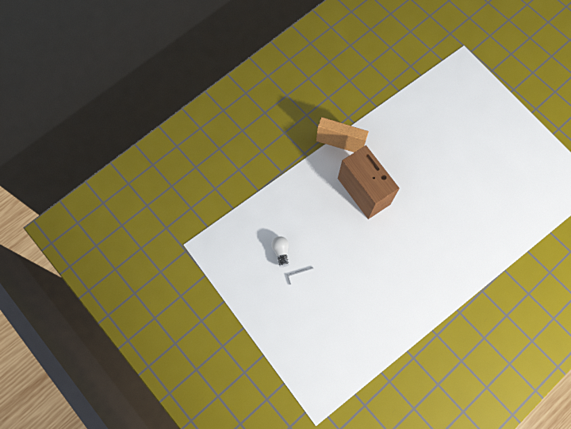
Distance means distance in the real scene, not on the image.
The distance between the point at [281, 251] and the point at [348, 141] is 22cm.
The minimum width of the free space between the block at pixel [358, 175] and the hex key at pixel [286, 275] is 12cm.
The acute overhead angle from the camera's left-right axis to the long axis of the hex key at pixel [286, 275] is 17 deg.
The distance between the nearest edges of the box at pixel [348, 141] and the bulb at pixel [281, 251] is 18cm.
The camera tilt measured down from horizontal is 72 deg.
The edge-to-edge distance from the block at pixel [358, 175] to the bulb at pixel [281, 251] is 13cm.
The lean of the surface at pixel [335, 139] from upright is 0 deg.
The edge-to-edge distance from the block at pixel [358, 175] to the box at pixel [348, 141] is 2cm.
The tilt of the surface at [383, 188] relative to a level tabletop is 0 deg.
